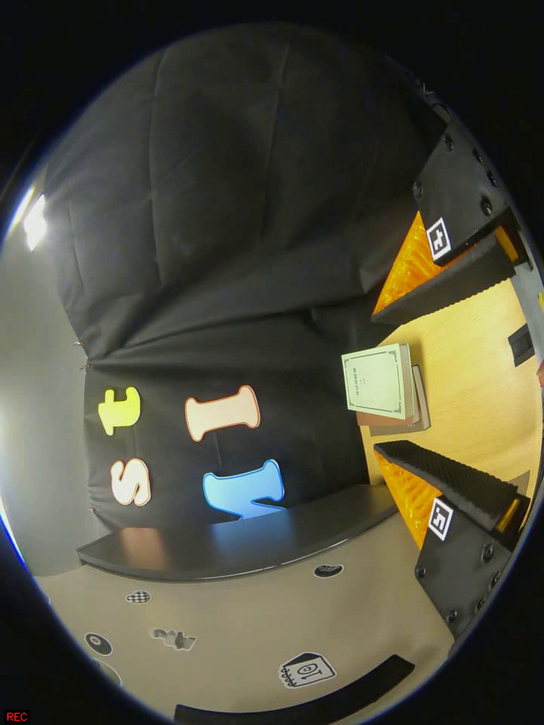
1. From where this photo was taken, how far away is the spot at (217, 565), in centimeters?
About 25.8 cm
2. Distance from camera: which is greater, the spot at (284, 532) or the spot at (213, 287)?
The spot at (213, 287)
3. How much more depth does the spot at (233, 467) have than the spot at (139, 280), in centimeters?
About 13.4 cm
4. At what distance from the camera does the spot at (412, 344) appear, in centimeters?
About 51.1 cm
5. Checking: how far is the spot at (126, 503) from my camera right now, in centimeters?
About 64.6 cm
